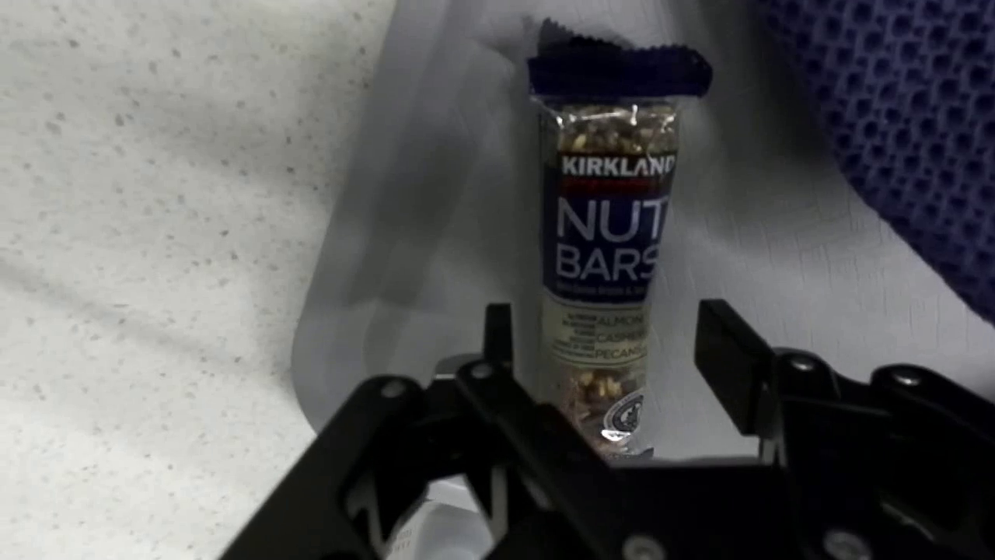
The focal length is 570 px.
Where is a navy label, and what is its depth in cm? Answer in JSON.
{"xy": [606, 191], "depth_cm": 15.2}
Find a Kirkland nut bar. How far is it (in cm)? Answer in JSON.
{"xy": [606, 88], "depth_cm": 14.1}
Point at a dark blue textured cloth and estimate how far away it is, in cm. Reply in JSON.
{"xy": [892, 57], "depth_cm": 11.3}
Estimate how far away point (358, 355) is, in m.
0.200
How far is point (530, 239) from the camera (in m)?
0.180
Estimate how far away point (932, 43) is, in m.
0.113
